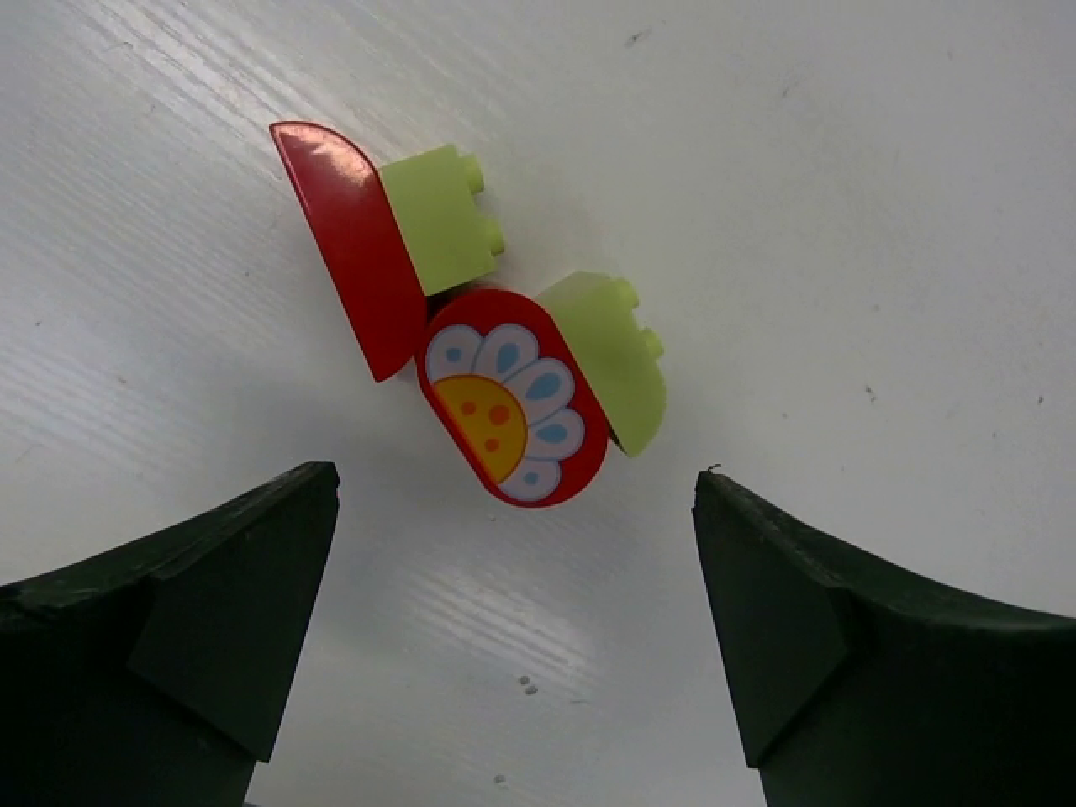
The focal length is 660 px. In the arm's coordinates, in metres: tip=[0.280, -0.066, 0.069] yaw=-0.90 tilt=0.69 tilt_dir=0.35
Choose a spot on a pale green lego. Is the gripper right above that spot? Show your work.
Pale green lego: pixel (592, 303)
Going straight down, the gripper lands at: (489, 449)
Offset right in the picture ≈ 0.028 m
Offset up in the picture ≈ 0.038 m
Picture right, in the arm's axes = (cos(yaw), sin(yaw)) = (cos(-0.90), sin(-0.90)) = (0.622, -0.783)
Picture up, in the arm's axes = (-sin(yaw), cos(yaw)) = (0.783, 0.622)
Move = offset right × picture right + offset up × picture up = 0.028 × (0.622, -0.783) + 0.038 × (0.783, 0.622) = (0.047, 0.002) m
Target = tip + move = (0.280, -0.066) + (0.047, 0.002) = (0.327, -0.064) m
Distance to move = √(0.047² + 0.002²) = 0.047 m
Lined up (within 0.02 m)? 0.047 ≥ 0.02, so no
